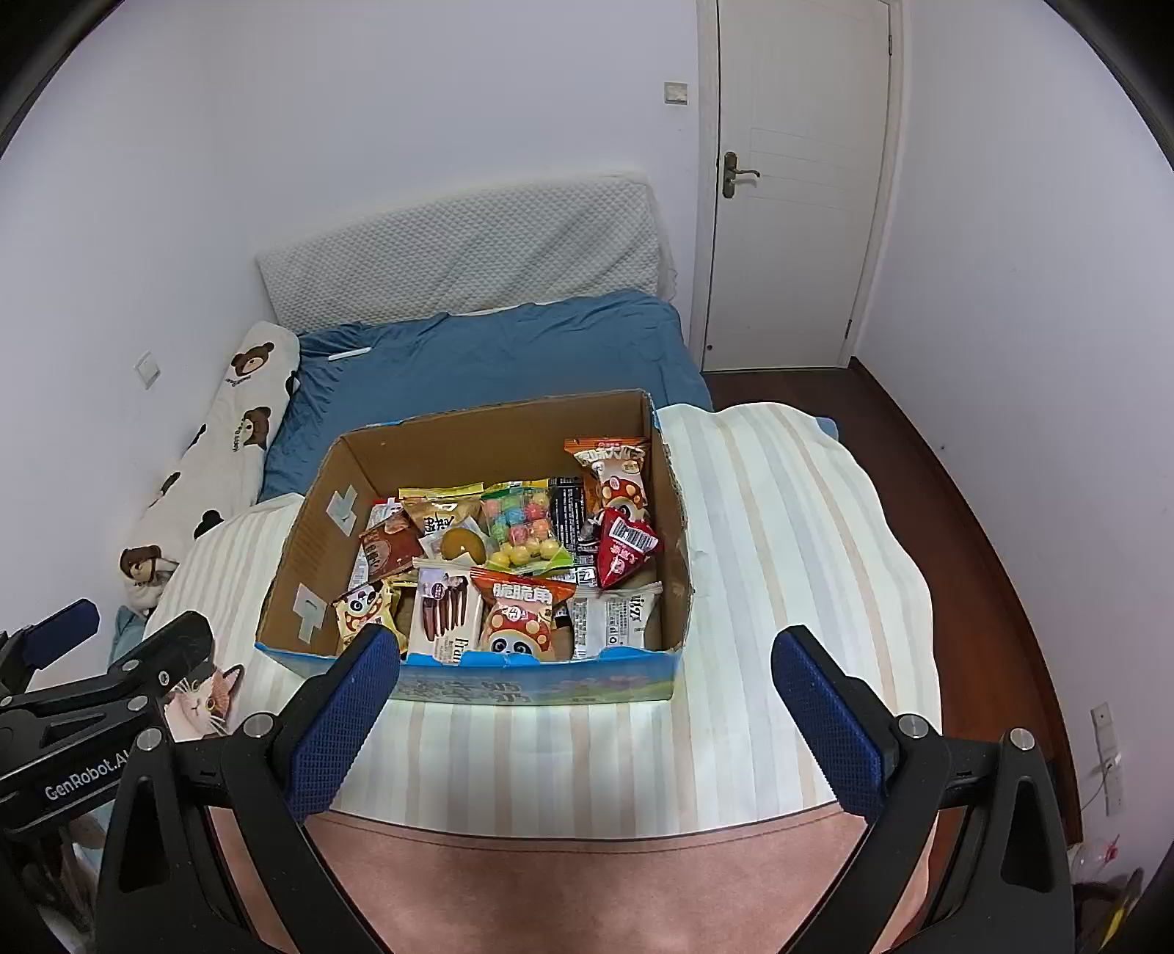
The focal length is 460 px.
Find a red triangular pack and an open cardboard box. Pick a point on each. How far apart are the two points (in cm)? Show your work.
Red triangular pack: pixel (624, 547), depth ≈ 33.8 cm
Open cardboard box: pixel (307, 528), depth ≈ 37.6 cm
Difference in the image plane ≈ 29.3 cm
Depth difference = 37.6 − 33.8 = 3.8 cm
Distance = √(difference in the image plane² + depth difference²) = √(29.3² + 3.8²) = 29.5 cm
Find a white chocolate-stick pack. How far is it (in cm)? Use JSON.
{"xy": [439, 613], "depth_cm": 34.5}
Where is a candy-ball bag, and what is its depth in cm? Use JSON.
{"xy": [525, 524], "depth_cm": 36.7}
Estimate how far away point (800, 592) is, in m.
0.372
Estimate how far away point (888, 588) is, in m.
0.358
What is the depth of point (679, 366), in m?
1.157
